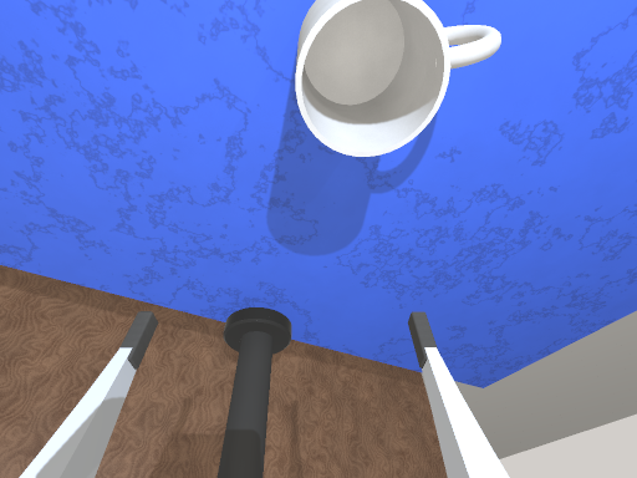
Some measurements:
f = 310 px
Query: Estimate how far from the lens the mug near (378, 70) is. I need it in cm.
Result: 21.8 cm
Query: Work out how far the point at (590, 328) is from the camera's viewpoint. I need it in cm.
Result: 45.9 cm
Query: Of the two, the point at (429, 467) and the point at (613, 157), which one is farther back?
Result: The point at (429, 467)
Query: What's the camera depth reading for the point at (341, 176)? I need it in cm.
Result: 27.7 cm
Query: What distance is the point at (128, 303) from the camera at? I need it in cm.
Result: 52.2 cm
